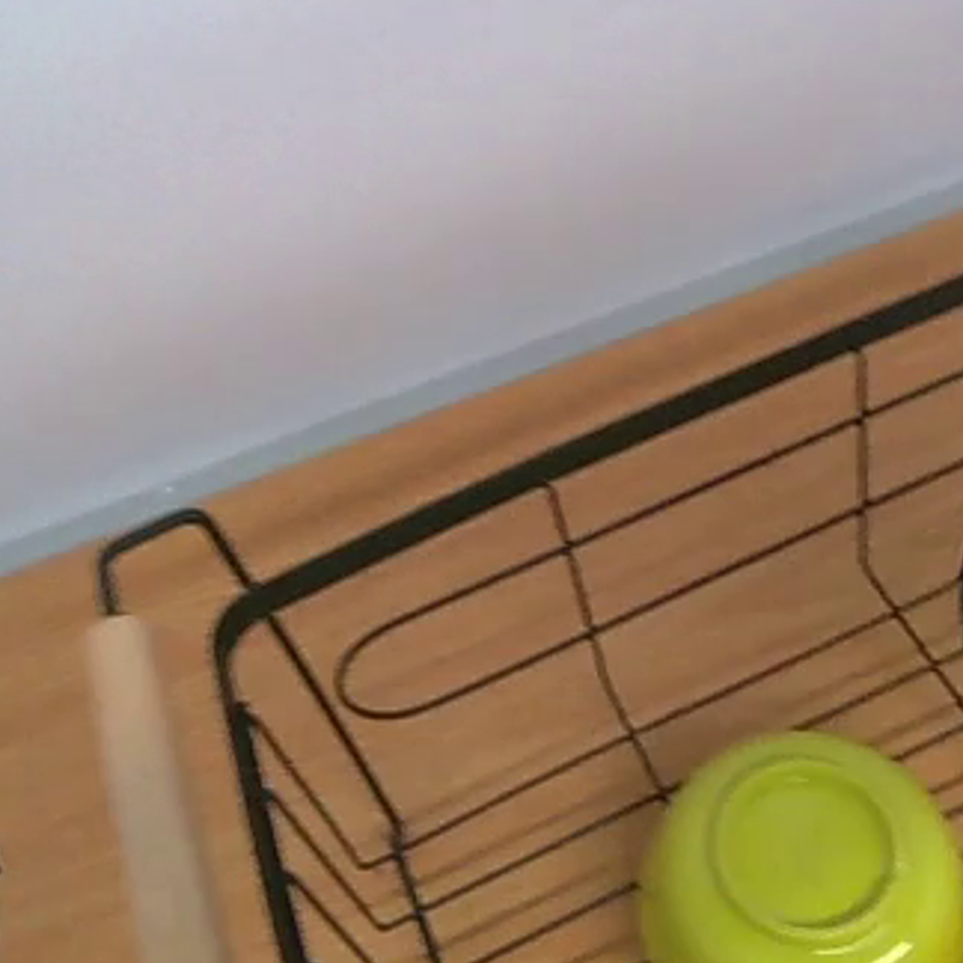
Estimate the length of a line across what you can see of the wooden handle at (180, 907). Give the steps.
Real size ≈ 1.8 cm
Opposite edges: (131, 917), (213, 901)
Size in pixels = √((213 − 131)² + (917 − 901)²) = 84 px
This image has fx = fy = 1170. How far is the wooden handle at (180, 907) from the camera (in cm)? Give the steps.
Depth = focal length × real size ÷ size in pixels = 1170 × 1.8 ÷ 84 = 25.1 cm
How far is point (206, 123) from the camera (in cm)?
49.1
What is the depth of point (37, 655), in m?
0.55
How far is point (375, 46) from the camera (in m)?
0.49
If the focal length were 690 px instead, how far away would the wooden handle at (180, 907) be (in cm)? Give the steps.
Depth = focal length × real size ÷ size in pixels = 690 × 1.8 ÷ 84 = 14.8 cm
